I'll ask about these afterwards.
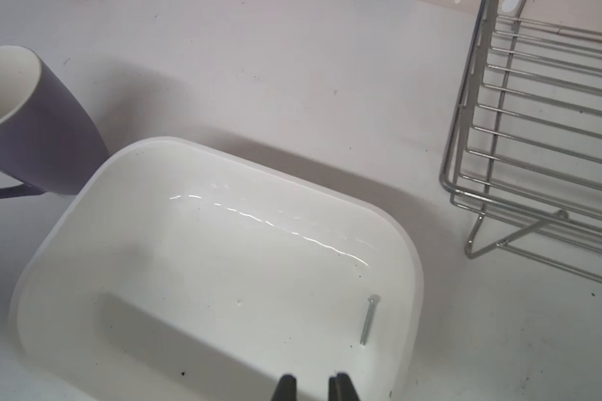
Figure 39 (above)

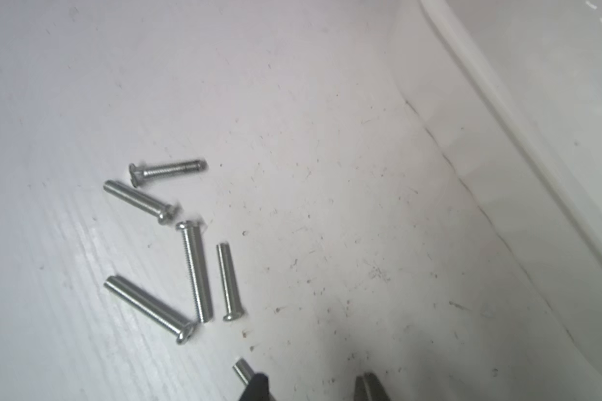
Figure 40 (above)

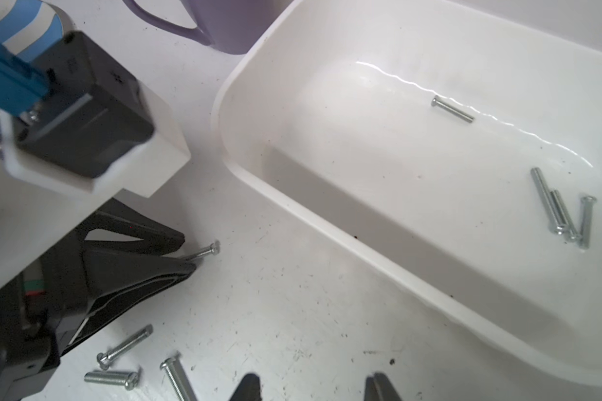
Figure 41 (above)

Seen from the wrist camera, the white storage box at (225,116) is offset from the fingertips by 5.3 cm left.
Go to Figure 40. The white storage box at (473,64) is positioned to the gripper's right.
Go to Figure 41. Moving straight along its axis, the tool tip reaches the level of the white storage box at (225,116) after 13.7 cm.
